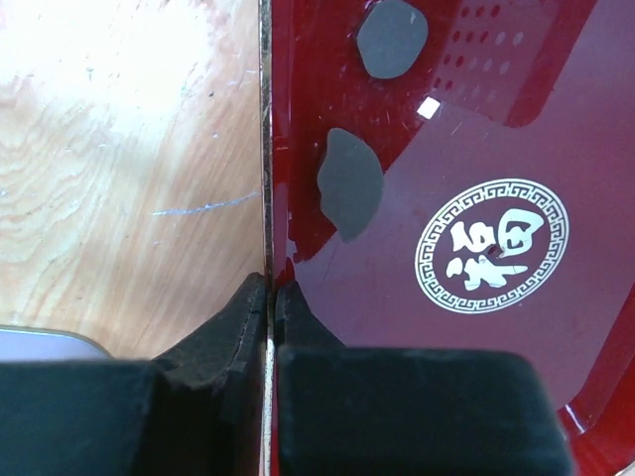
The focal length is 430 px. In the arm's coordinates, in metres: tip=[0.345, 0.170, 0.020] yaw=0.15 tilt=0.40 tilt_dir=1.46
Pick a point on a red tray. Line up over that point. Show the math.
Red tray: pixel (564, 138)
Where the gripper would land: (271, 278)
Gap right in the image ~ 0.094 m
Gap up in the image ~ 0.049 m
Image right, in the arm's axes = (cos(yaw), sin(yaw)) = (cos(0.15), sin(0.15)) = (0.989, 0.149)
Image up, in the arm's axes = (-sin(yaw), cos(yaw)) = (-0.149, 0.989)
Move = gap right * image right + gap up * image up = 0.094 * (0.989, 0.149) + 0.049 * (-0.149, 0.989) = (0.086, 0.062) m
Goal = tip + move = (0.345, 0.170) + (0.086, 0.062) = (0.431, 0.232) m
Length of the move = sqrt(0.086**2 + 0.062**2) = 0.106 m
Lined up already (within 0.02 m)? 0.106 >= 0.02, so no
